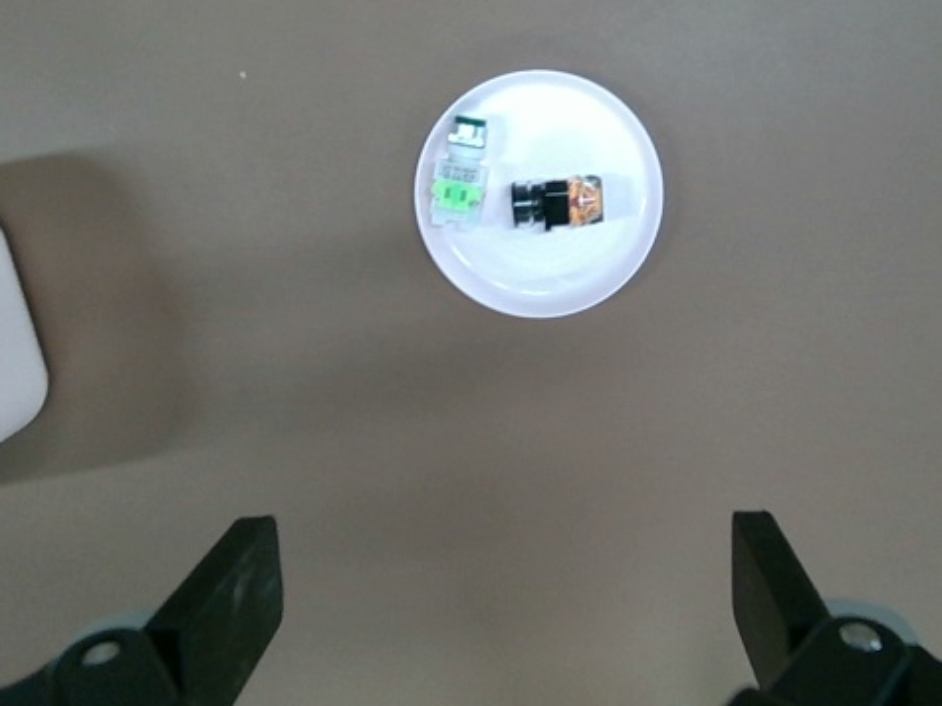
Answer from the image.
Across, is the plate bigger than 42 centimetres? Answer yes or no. No.
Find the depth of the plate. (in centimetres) 57.7 centimetres.
